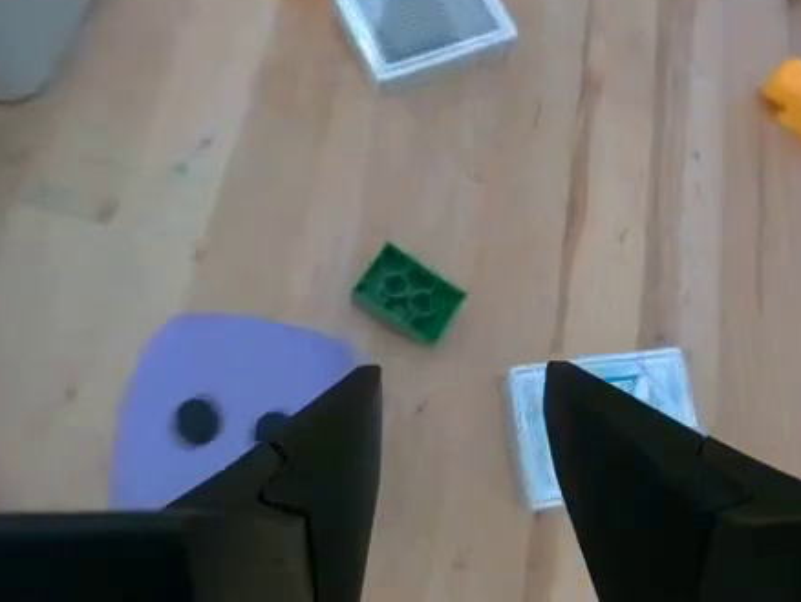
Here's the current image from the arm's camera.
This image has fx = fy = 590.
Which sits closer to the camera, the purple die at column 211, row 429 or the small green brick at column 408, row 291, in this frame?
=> purple die
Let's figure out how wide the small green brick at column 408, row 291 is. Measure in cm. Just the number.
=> 4.7
